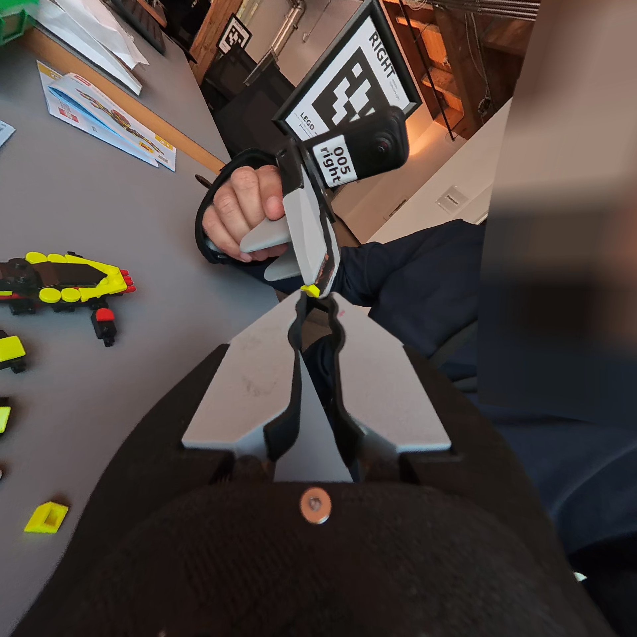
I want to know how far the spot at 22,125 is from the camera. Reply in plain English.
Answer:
The image puts the spot at 22,125 at a depth of 23.1 centimeters.
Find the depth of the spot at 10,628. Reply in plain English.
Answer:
The camera is separated from the spot at 10,628 by 8.3 centimeters.
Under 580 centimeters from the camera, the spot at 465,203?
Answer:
yes
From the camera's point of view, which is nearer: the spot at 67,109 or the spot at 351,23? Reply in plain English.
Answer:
The nearer to the camera, of the spot at 67,109 and the spot at 351,23, is the spot at 67,109.
